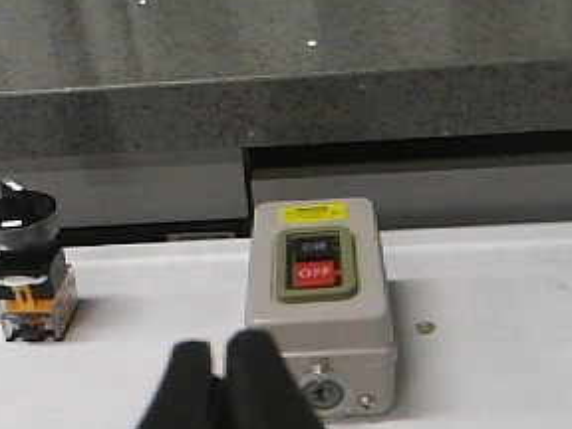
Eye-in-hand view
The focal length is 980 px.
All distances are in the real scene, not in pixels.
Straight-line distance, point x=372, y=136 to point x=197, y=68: 9.9 cm.
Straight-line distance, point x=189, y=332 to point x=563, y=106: 21.3 cm.
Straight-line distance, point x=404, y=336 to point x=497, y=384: 5.0 cm.
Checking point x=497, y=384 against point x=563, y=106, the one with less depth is point x=497, y=384.
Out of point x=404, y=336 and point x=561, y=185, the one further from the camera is point x=561, y=185.
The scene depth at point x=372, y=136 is 50.2 cm.
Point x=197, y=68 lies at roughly 51.3 cm from the camera.
